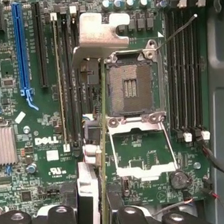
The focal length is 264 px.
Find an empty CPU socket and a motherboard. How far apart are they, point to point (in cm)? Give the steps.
Empty CPU socket: pixel (129, 84), depth ≈ 29.4 cm
Motherboard: pixel (43, 115), depth ≈ 29.6 cm
Gap in the image plane ≈ 10.2 cm
Depth gap = 29.6 − 29.4 = 0.2 cm
Distance = √(gap in the image plane² + depth gap²) = √(10.2² + 0.2²) = 10.2 cm
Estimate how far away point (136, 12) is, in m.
0.29
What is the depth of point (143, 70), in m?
0.29
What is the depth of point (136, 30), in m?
0.29
